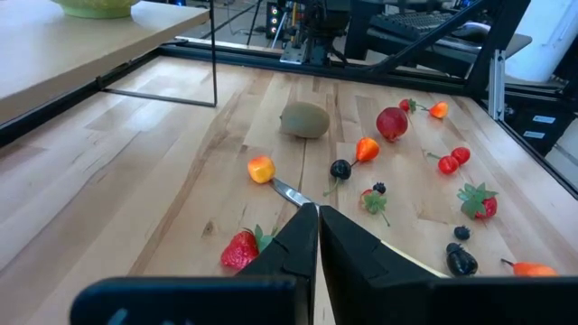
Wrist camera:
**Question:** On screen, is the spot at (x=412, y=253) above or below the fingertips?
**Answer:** below

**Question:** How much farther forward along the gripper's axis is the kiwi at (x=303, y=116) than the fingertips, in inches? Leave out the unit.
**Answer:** 12

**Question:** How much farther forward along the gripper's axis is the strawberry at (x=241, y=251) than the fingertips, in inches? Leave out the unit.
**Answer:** 4

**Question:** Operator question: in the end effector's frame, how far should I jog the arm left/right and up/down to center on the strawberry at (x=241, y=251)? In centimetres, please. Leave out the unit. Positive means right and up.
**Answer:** (-5, -9)

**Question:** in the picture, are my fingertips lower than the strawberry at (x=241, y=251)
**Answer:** no

